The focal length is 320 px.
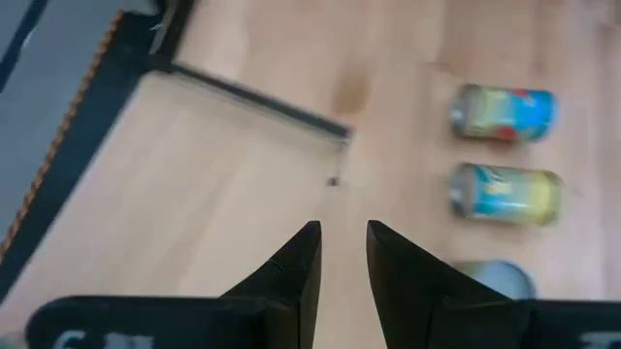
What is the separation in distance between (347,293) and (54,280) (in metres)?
0.286

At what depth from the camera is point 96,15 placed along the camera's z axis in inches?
57.89

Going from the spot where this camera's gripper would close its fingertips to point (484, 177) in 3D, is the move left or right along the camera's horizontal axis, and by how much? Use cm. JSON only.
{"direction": "right", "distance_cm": 18.4}

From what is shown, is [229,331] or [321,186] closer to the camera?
[229,331]

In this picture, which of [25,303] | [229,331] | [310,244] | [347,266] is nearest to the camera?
[229,331]

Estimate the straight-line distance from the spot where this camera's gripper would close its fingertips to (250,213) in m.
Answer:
0.161

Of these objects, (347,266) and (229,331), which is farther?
(347,266)

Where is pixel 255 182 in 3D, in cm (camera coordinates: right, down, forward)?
(-4.8, 0.4, 26.5)

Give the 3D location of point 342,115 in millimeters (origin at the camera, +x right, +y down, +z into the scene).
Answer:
(41, -88, 445)

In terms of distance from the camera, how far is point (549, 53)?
47.3 centimetres

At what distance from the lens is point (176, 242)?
0.251m

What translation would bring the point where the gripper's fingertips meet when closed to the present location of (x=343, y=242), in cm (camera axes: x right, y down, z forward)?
(2.7, 6.3, 28.7)

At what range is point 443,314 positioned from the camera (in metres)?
0.055

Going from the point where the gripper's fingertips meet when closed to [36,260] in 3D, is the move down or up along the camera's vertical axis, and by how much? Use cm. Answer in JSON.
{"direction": "down", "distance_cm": 4.6}

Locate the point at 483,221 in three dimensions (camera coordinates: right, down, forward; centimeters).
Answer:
(22.1, 5.7, 40.4)

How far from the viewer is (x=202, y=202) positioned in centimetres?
26.0

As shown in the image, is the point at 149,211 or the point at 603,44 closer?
the point at 149,211

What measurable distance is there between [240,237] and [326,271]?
16.7 cm

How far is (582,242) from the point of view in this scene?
1.304 ft

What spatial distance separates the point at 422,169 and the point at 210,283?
0.306 meters

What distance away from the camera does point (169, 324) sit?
0.118ft

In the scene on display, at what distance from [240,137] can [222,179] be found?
4.1 cm

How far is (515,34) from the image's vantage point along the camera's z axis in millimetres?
482

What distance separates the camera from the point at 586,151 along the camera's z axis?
431 mm

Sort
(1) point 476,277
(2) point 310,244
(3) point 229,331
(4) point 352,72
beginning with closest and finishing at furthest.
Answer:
(3) point 229,331
(2) point 310,244
(1) point 476,277
(4) point 352,72

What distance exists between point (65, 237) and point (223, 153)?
14.2cm

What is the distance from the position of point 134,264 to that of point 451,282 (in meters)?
0.253
